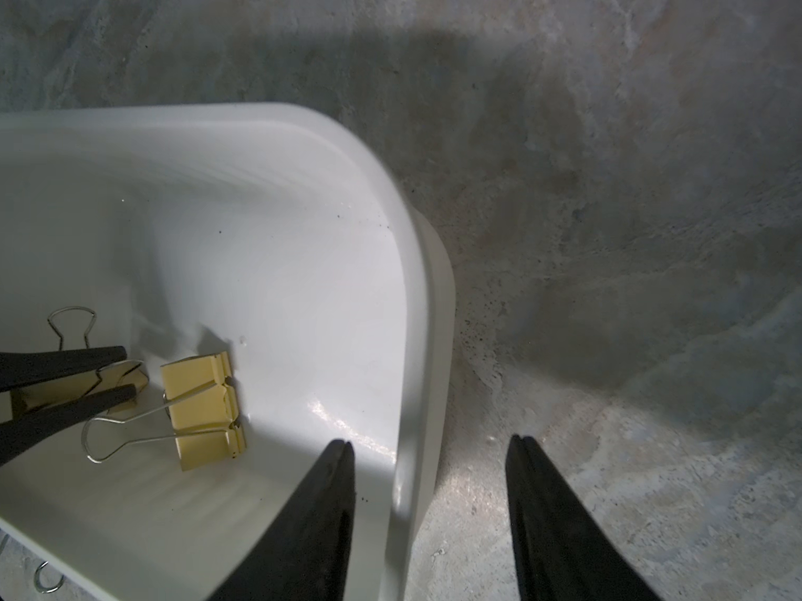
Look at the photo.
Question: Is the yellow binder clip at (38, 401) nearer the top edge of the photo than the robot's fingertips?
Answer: Yes.

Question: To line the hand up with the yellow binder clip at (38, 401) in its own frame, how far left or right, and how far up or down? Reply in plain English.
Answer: You'd move 0.189 m to the left and 0.027 m down.

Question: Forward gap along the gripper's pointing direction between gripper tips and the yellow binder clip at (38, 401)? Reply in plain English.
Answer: About 0.074 m.

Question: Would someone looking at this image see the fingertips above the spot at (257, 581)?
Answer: Yes.

